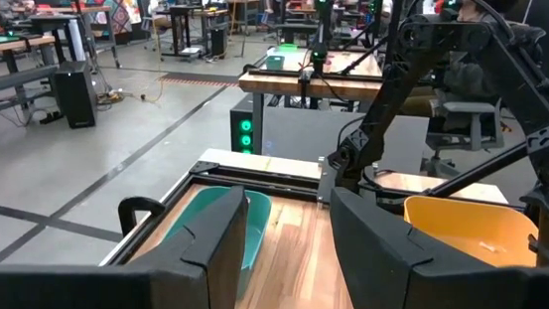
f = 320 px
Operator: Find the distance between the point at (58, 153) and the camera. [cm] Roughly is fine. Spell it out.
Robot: Two hundred seventy-nine centimetres.
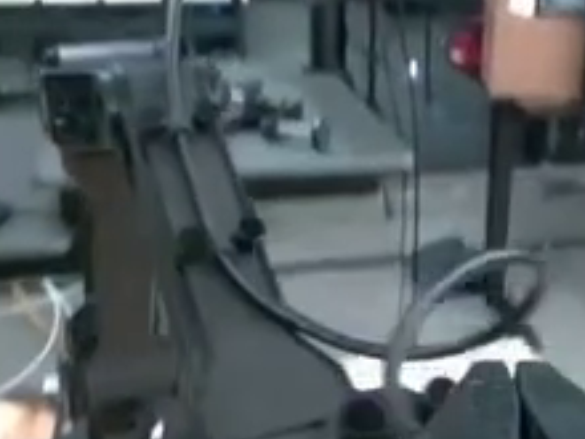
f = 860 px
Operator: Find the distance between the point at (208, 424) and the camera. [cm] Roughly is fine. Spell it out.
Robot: Thirty centimetres.
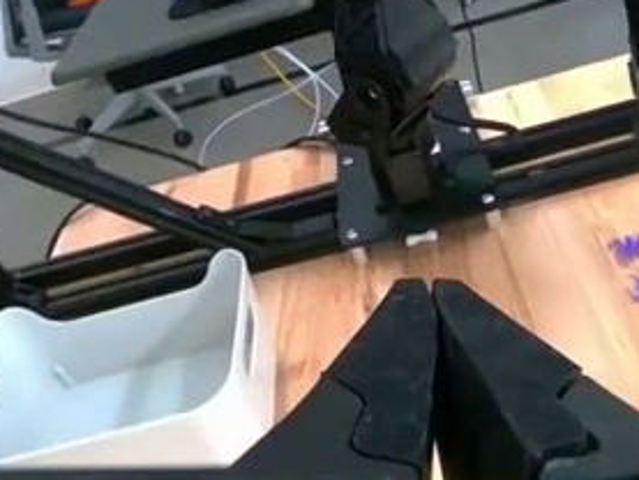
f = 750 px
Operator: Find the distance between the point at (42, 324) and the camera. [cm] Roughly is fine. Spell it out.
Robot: Fifty-four centimetres.
